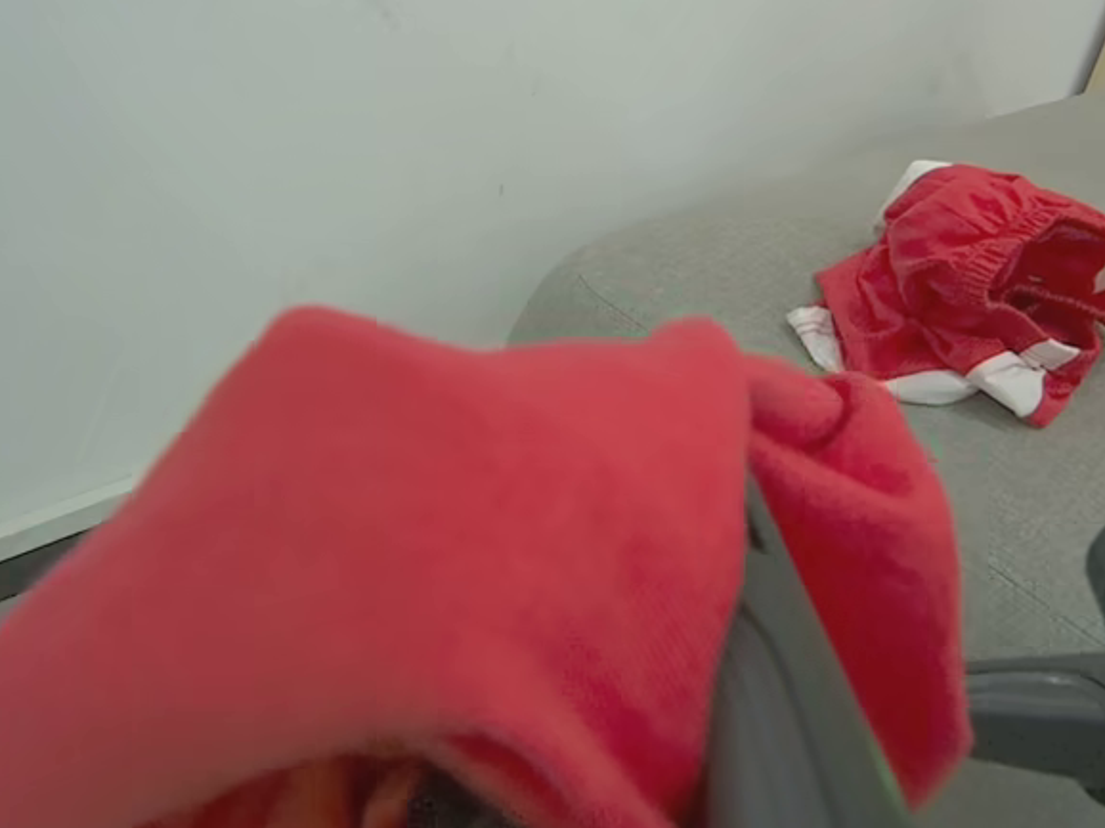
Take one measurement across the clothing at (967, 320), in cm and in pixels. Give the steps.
Actual size ≈ 12.2 cm
Edge pixels: (935, 402), (1024, 180)
Apparent size = √((1024 − 935)² + (402 − 180)²) = 239 px
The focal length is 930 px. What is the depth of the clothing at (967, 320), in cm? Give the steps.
Depth = focal length × actual size / apparent size = 930 × 12.2 / 239 = 47.5 cm
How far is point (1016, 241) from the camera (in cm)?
44.5
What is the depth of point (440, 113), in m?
0.752
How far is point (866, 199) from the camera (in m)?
0.674
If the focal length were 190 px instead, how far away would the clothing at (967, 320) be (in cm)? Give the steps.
Depth = focal length × actual size / apparent size = 190 × 12.2 / 239 = 9.7 cm
